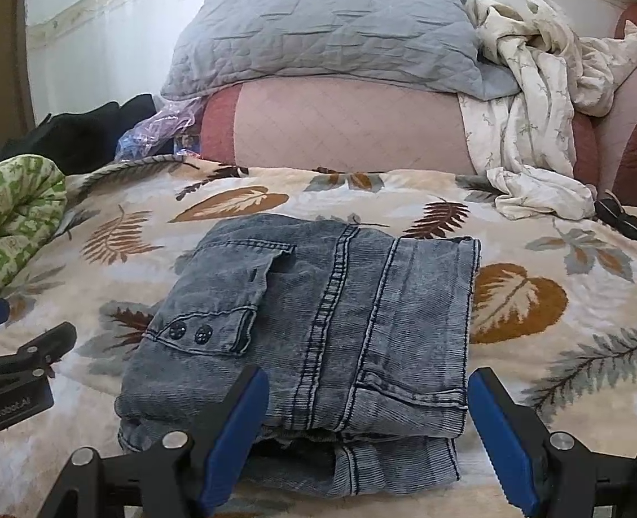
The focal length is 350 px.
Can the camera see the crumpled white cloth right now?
yes
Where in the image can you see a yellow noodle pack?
This image doesn't seem to have a yellow noodle pack in it.
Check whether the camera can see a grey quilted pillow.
yes
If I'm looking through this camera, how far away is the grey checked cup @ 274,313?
I'd need a view that shows the grey checked cup, and this one doesn't.
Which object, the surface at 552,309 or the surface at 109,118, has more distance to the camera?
the surface at 109,118
